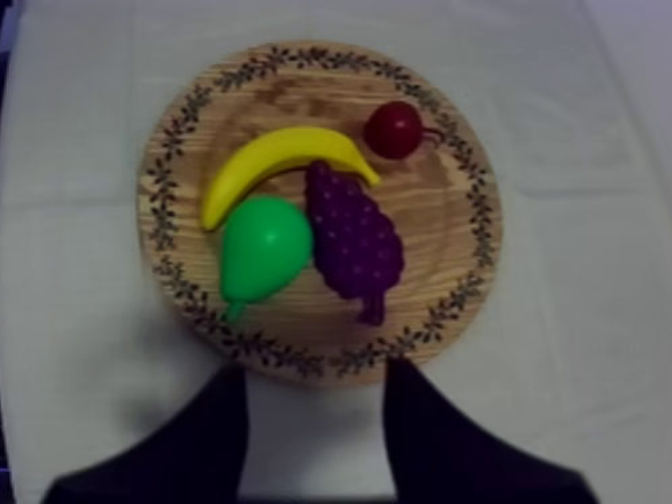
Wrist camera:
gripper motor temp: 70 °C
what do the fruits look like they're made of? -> They look like smooth, shiny plastic.
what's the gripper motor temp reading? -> 70 °C
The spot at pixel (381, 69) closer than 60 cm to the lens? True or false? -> true
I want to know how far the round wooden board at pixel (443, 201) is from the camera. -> approx. 43.7 cm
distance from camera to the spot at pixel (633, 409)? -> approx. 43.1 cm
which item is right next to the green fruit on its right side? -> the purple grapes
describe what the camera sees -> A round wood-grain plate with a leafy border sits on a pale cloth, holding a toy banana, a green pear-like fruit, purple grapes and a small red fruit.
